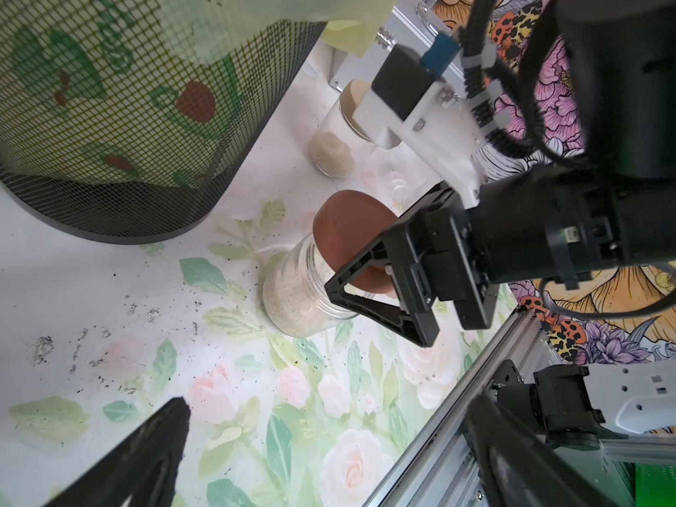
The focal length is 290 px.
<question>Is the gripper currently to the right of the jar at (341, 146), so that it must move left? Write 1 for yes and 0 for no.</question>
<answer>0</answer>
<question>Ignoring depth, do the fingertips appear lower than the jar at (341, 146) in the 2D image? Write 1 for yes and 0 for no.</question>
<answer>1</answer>
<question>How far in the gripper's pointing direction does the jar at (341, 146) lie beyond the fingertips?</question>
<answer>35.8 cm</answer>
